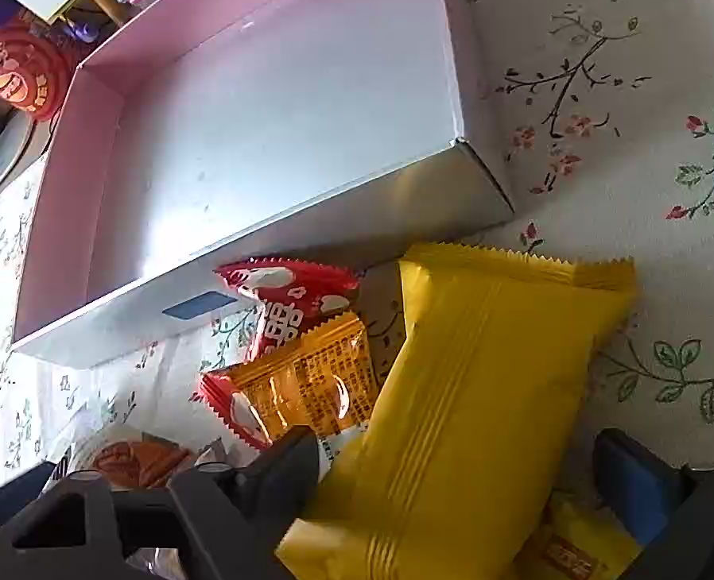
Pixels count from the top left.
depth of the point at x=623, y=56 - 18.8 cm
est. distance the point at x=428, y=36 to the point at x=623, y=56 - 8.7 cm
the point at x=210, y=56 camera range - 32.9 cm
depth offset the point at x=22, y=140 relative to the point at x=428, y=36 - 113.9 cm
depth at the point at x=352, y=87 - 25.3 cm
